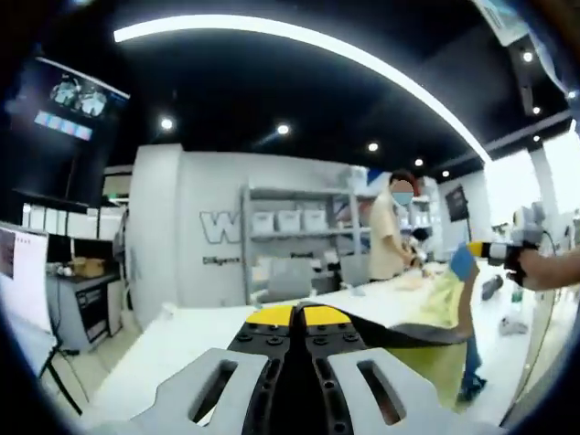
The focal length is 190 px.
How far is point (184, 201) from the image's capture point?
2515mm

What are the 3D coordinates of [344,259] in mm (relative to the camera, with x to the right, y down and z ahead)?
(694, 544, 2385)

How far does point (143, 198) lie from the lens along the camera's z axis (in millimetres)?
2056

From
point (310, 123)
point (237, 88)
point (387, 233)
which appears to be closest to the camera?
point (387, 233)

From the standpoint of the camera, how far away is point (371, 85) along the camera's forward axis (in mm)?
2040

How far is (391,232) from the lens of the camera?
1309 mm

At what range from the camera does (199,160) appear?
2.704 m

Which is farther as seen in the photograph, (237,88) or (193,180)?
(193,180)

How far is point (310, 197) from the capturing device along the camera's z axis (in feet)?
9.872

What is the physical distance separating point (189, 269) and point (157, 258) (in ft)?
1.652

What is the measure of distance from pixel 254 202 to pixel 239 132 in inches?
46.24

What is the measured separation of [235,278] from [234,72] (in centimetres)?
268.8

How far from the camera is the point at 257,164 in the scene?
3.030 metres

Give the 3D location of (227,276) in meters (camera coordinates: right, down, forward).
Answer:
(-0.885, 0.829, 2.563)

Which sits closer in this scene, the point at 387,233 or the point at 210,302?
the point at 387,233

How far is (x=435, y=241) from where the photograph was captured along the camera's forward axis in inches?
149.02

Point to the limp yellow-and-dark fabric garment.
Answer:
(436, 313)

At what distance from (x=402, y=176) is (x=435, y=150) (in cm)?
349.2
